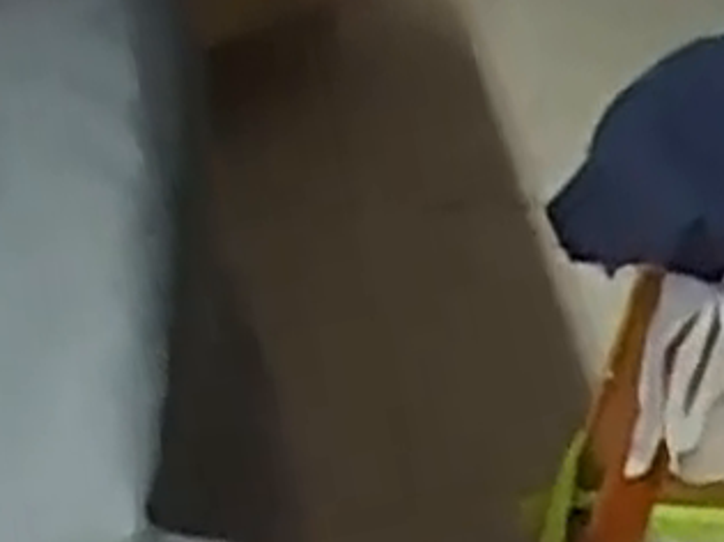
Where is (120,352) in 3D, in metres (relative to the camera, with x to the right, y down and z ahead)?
(-0.081, 0.027, 0.564)

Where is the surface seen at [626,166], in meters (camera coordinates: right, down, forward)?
(0.159, -0.063, 1.011)

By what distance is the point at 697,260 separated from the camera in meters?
0.980

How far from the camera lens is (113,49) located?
2.608 feet

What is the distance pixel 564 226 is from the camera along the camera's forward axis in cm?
101.6

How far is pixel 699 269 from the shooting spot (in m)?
0.984

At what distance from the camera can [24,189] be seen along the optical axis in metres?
0.724

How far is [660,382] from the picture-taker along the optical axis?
3.473 ft

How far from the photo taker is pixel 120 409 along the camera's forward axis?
1.880ft

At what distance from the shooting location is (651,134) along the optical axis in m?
1.027

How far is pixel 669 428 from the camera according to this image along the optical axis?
3.515ft

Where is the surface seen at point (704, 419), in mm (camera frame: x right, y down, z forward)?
(219, 94, 1063)
